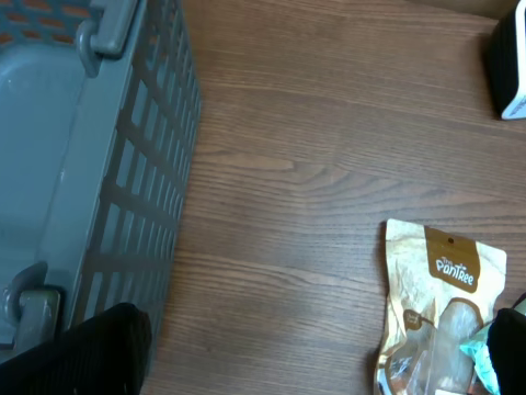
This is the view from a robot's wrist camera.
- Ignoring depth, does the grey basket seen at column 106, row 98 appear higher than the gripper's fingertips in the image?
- Yes
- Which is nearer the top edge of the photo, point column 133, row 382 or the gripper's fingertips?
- The gripper's fingertips
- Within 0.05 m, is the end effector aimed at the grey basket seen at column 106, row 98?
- No
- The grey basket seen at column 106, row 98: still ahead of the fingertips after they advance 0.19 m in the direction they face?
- No
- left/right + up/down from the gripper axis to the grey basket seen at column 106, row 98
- Left by 0.087 m, up by 0.045 m
